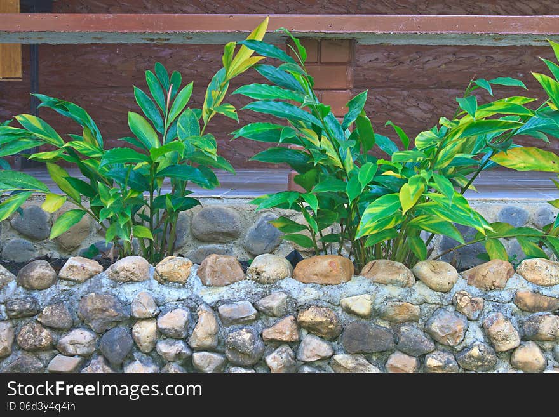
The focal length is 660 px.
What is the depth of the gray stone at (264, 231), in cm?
290.8
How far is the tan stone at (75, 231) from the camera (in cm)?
291.0
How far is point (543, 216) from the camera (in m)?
2.920
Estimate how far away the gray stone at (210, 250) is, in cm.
292.2
